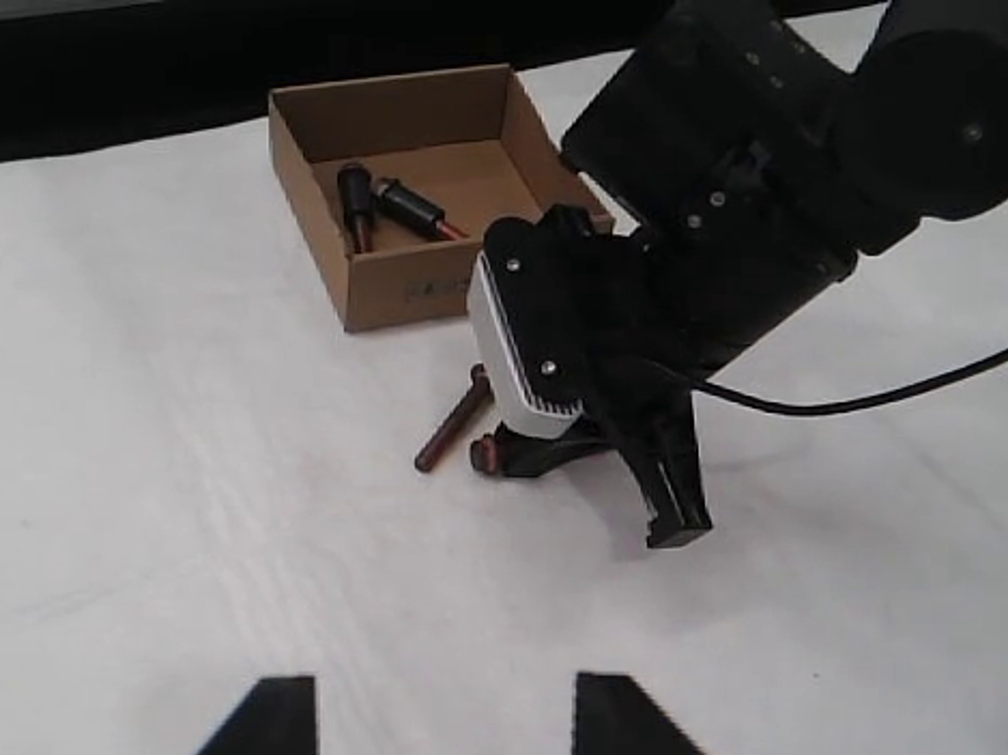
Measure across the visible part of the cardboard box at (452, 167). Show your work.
Actual size ≈ 15.6 cm
Opposite edges: (301, 234), (545, 127)
Size in the image = √((545 - 301)² + (234 - 127)²) = 266 px
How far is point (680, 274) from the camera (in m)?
0.35
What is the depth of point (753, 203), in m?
0.32
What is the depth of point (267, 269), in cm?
56.1
